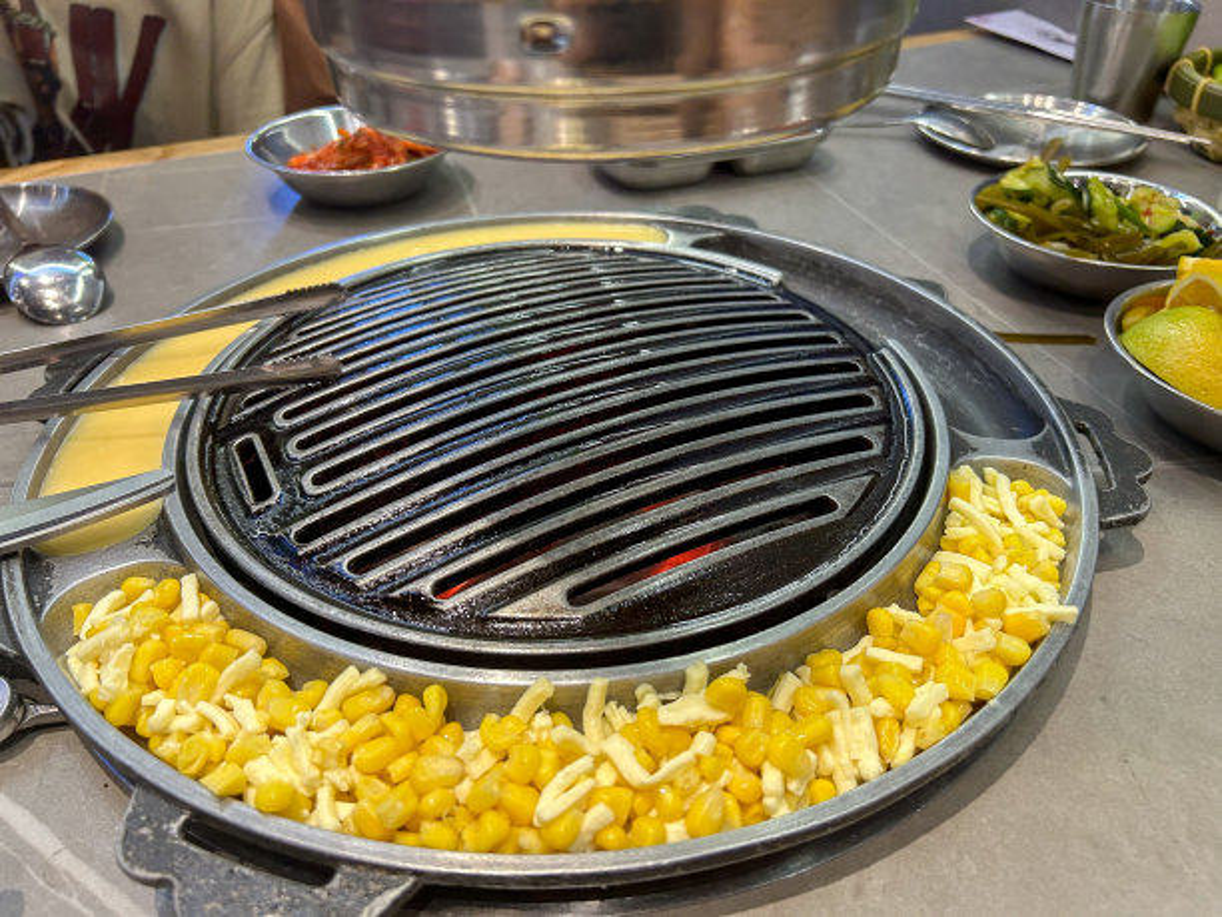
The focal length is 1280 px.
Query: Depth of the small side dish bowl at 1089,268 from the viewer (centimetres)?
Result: Approx. 63.4 cm
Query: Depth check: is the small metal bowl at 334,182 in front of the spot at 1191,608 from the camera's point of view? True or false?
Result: False
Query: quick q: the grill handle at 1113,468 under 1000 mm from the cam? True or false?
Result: True
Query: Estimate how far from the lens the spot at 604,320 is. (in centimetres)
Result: Approx. 54.3 cm
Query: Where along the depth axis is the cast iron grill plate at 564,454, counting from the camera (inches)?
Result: Approx. 19.0 in
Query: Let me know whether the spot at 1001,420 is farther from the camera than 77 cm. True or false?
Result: False
